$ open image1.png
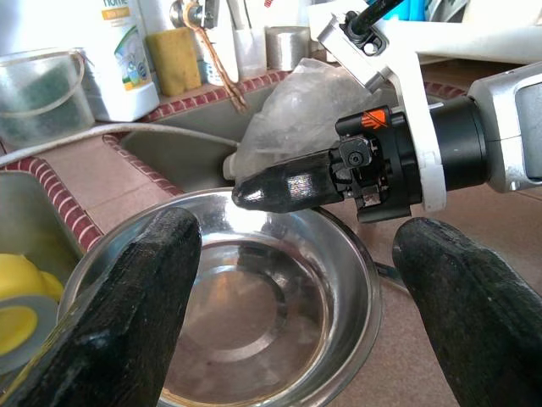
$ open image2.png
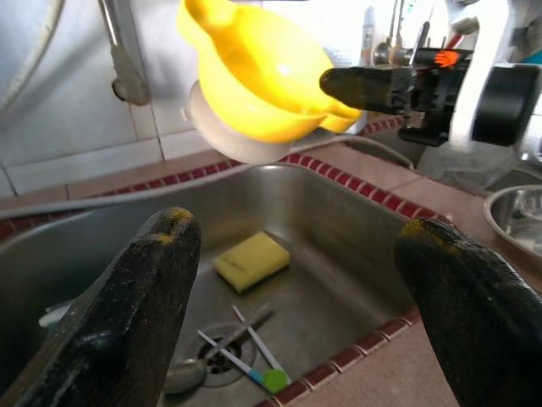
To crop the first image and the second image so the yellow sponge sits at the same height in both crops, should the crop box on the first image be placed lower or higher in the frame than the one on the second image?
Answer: higher
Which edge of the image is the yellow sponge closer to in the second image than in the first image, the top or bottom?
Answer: bottom
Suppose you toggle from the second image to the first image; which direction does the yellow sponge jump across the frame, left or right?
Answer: left
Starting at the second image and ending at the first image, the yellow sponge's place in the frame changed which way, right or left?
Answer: left
